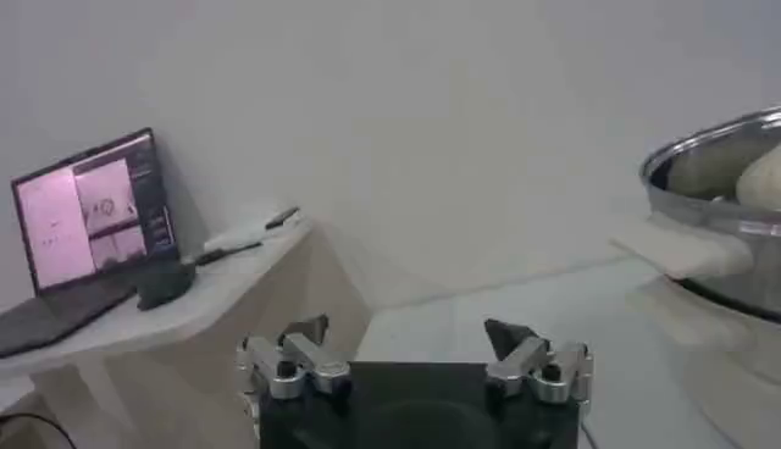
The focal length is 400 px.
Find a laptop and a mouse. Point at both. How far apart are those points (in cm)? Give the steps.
Laptop: at (95, 226), depth ≈ 78.1 cm
Mouse: at (164, 282), depth ≈ 53.1 cm
Difference in the image plane ≈ 28.4 cm
Depth difference = 78.1 - 53.1 = 25.0 cm
Distance = sqrt(difference in the image plane^2 + depth difference^2) = sqrt(28.4^2 + 25.0^2) = 37.8 cm
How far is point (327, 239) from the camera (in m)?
0.75
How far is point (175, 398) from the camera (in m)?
0.96
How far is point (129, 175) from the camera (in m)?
0.76
